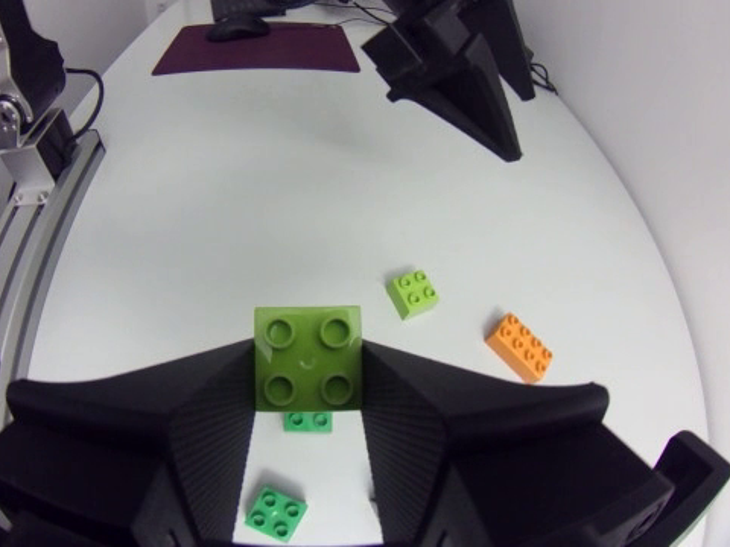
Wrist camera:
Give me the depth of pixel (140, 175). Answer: about 307 millimetres
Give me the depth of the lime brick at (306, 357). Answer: about 94 millimetres
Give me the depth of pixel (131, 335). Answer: about 227 millimetres
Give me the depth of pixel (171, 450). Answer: about 35 millimetres
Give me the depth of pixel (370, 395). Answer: about 86 millimetres
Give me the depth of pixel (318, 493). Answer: about 206 millimetres
